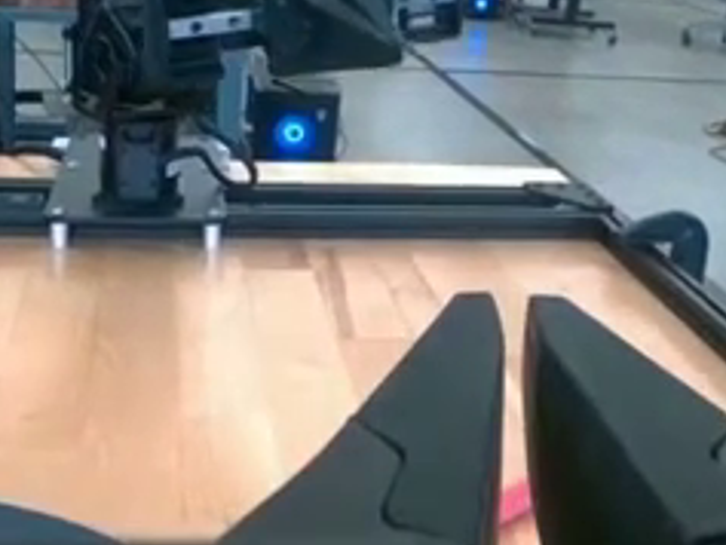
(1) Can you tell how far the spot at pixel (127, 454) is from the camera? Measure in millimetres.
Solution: 492 millimetres
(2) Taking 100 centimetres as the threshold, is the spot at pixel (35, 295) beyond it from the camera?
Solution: No
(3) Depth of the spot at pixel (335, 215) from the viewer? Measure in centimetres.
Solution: 79 centimetres
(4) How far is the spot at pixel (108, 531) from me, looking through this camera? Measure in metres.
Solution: 0.44 metres
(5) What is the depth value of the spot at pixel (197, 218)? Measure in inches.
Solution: 29 inches
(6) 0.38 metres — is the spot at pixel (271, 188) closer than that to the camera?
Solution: No
